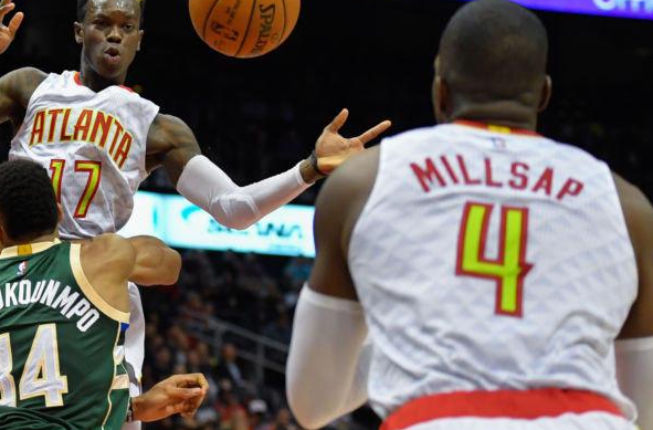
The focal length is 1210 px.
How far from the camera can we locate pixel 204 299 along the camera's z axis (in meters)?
19.6

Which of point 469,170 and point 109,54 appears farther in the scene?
point 109,54

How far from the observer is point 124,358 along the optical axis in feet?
14.4

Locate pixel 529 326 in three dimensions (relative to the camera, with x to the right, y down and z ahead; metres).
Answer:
(0.40, 0.22, 2.39)

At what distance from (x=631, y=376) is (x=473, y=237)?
0.55 m

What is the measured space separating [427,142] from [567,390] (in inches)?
22.9

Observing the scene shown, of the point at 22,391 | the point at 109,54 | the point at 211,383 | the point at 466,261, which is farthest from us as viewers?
the point at 211,383

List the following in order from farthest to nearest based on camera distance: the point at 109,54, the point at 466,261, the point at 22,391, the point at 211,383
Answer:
the point at 211,383
the point at 109,54
the point at 22,391
the point at 466,261

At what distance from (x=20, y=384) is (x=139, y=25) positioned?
2.11 m

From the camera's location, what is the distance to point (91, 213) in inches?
189

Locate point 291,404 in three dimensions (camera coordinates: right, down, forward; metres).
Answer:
(-0.08, 0.42, 2.69)

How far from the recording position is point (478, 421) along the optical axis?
2326 millimetres

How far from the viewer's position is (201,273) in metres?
20.0

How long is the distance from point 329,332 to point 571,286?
52 centimetres

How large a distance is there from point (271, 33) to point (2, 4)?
135 cm

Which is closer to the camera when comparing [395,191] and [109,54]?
[395,191]

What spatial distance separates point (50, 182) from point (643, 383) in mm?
2056

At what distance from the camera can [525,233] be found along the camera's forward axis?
2442mm

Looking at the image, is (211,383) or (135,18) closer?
(135,18)

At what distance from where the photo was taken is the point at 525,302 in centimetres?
241

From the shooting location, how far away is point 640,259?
2590 mm

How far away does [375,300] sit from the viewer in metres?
2.49

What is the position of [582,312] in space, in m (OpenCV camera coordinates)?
(0.51, 0.19, 2.44)
